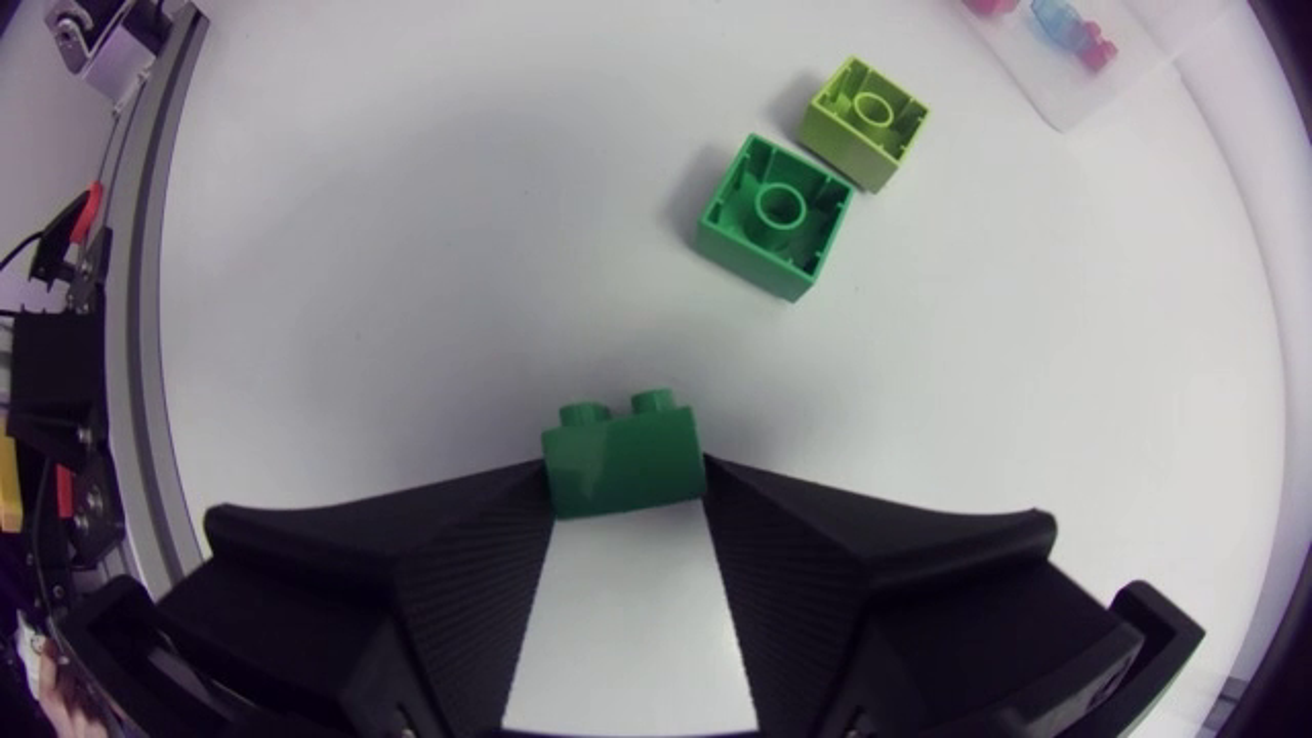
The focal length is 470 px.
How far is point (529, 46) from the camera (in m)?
0.149
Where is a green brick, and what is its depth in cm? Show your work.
Location: (622, 456)
Endpoints: (547, 468), (698, 440)
Span in the image = √((698 - 547)² + (468 - 440)²) = 154 px
Physical span ≈ 4.0 cm
Depth = focal length · physical span / span in the image = 470 · 4.0 / 154 = 12.2 cm
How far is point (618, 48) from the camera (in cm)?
14.7
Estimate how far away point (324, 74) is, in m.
0.157
